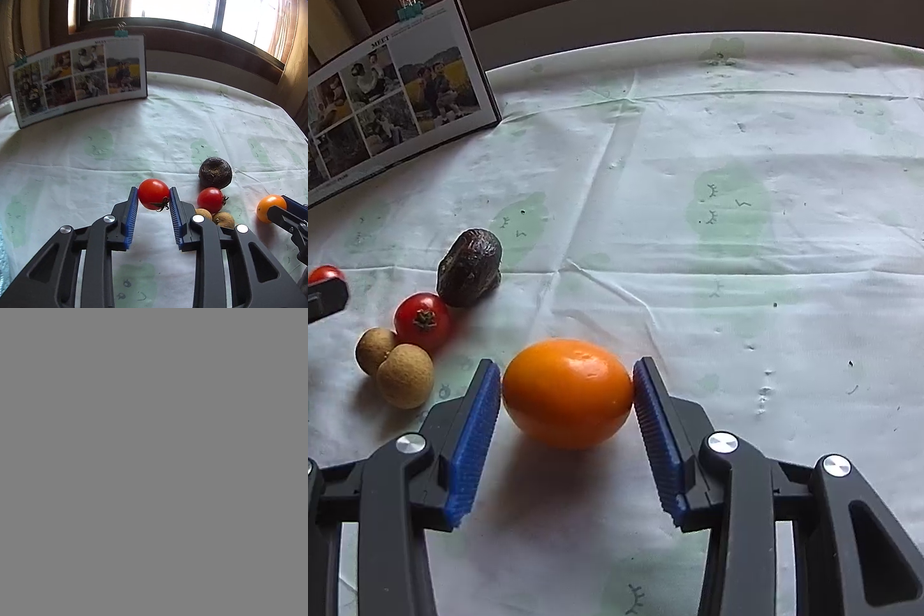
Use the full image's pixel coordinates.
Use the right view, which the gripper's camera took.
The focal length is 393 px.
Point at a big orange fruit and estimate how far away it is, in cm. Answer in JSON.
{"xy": [567, 392], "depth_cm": 10.7}
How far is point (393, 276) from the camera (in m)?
0.237
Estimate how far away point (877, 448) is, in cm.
8.9
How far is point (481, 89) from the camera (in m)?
0.346
